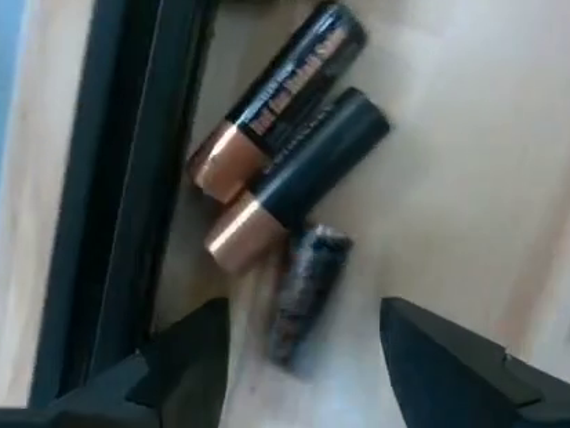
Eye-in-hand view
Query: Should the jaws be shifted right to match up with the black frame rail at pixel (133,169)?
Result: no
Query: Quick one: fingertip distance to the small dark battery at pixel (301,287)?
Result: 1.1 centimeters
